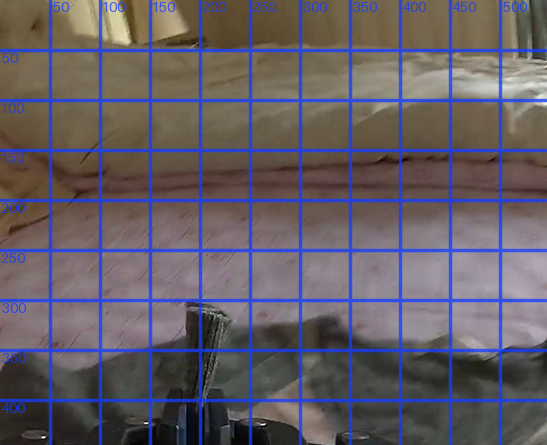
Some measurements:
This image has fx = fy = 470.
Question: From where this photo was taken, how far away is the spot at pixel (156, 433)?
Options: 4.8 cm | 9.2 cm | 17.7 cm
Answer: 9.2 cm

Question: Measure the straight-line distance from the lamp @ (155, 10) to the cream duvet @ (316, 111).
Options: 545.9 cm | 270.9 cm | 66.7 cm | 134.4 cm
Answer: 134.4 cm

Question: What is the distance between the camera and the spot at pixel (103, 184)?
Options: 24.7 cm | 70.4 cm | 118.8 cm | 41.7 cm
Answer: 70.4 cm

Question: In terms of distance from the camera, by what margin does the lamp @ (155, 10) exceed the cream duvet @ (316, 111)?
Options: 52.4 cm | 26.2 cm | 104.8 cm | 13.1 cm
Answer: 104.8 cm

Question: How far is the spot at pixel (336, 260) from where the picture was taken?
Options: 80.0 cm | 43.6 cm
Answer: 43.6 cm

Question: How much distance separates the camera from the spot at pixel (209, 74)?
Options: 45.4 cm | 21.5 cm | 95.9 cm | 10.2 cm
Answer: 95.9 cm

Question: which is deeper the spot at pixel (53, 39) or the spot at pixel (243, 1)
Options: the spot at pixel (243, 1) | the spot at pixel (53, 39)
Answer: the spot at pixel (243, 1)

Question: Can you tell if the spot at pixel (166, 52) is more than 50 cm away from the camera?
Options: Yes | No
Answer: Yes

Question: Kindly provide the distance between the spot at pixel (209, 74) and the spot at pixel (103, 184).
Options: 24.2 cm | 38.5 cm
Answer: 38.5 cm

